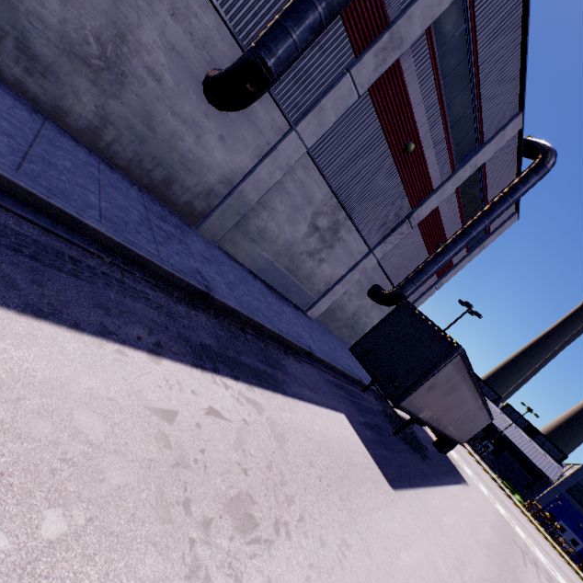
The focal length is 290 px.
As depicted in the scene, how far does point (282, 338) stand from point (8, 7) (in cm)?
977

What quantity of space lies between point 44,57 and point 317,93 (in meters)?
7.36

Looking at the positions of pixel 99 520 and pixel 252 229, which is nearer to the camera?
pixel 99 520

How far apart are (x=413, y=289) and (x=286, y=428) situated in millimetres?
13677

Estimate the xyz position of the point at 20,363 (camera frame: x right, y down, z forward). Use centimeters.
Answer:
(-244, 65, 265)

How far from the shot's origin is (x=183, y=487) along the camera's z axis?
118 inches

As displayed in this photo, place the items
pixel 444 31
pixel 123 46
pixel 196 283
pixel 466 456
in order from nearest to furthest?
pixel 196 283, pixel 123 46, pixel 444 31, pixel 466 456

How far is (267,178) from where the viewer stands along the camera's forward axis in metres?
10.6

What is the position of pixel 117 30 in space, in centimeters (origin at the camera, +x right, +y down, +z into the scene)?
(-413, -617, 695)

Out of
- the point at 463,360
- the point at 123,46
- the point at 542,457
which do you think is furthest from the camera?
the point at 542,457

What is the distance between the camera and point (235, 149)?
384 inches

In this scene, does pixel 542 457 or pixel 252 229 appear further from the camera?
pixel 542 457

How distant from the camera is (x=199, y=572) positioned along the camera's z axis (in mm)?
2523

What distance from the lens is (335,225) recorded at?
13788mm

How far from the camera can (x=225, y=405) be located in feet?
15.1

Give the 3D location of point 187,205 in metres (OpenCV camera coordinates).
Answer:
(-3.60, -2.96, 10.12)

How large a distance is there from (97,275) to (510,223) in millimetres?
25354

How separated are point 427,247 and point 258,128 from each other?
519 inches

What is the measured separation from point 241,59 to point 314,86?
339 centimetres

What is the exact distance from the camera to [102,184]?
22.1ft

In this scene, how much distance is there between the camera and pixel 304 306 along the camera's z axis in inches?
644

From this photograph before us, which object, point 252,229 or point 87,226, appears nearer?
point 87,226

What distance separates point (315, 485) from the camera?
490 centimetres
